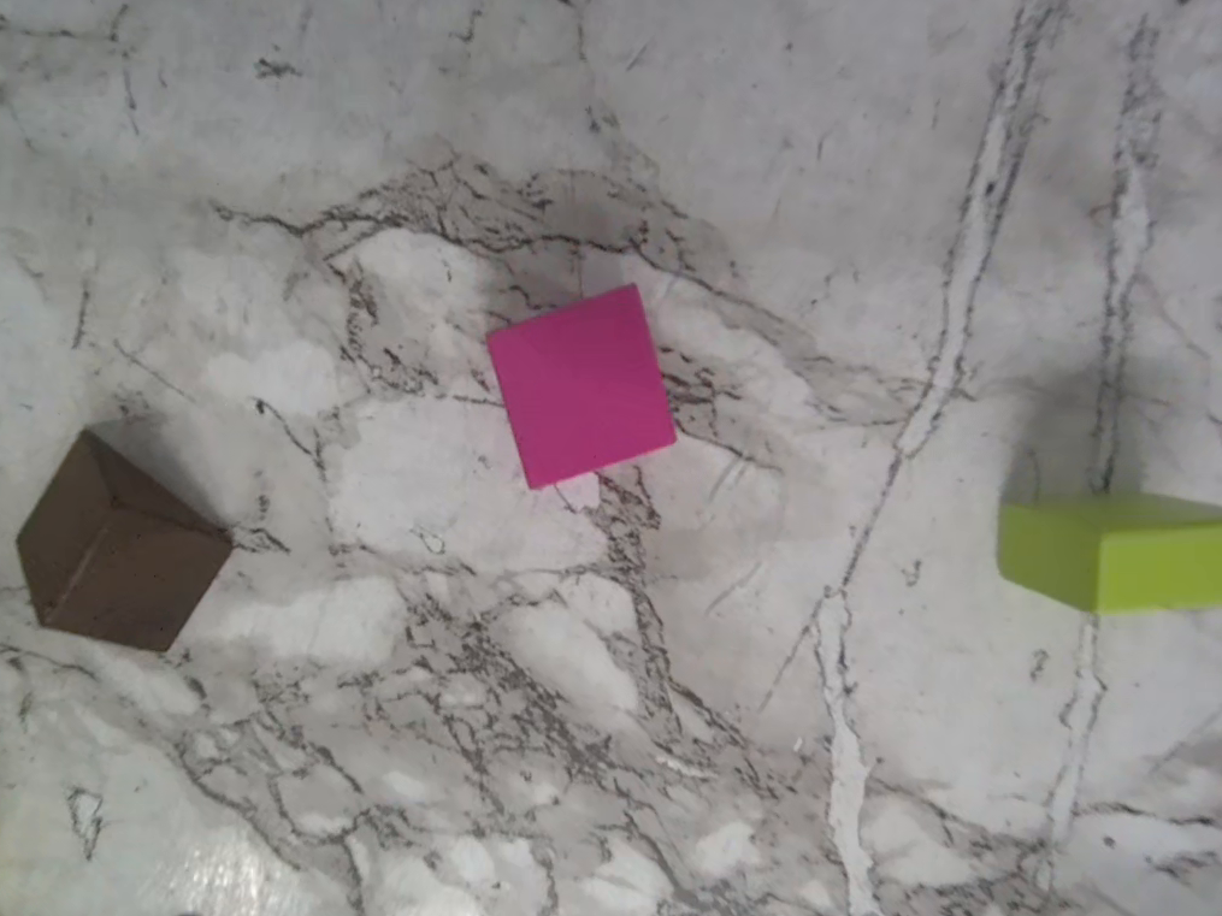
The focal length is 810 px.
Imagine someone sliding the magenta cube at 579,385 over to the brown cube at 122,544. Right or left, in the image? left
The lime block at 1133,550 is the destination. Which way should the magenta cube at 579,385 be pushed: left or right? right
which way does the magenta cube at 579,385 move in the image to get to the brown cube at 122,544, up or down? down
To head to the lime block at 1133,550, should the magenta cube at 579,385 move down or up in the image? down
